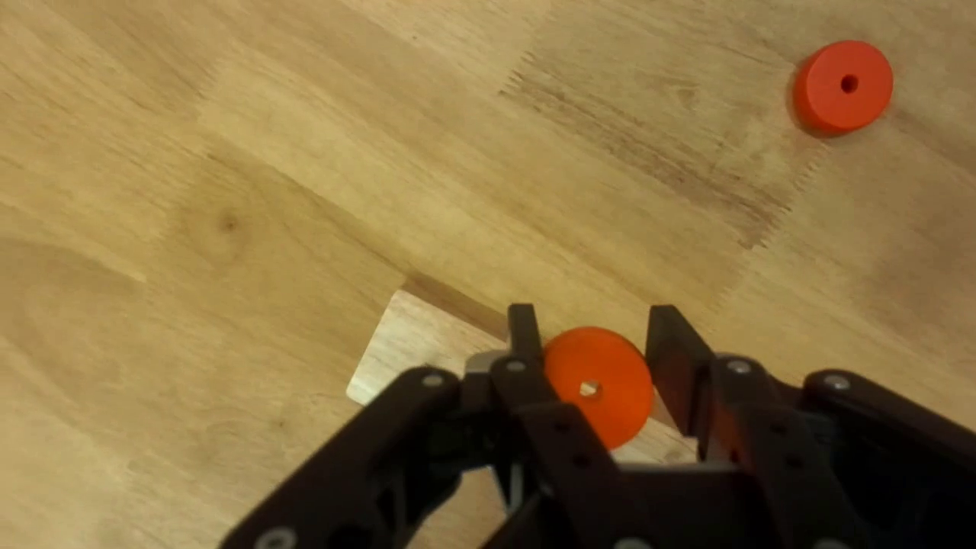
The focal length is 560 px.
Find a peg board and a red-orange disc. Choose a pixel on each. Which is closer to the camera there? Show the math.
Peg board: at (412, 332), depth ≈ 24.3 cm
Red-orange disc: at (609, 391), depth ≈ 16.6 cm
Depths: 16.6 < 24.3
Answer: red-orange disc
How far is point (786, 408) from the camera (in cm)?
10.4
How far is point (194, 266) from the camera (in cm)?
25.3
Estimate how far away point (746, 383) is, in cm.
12.0
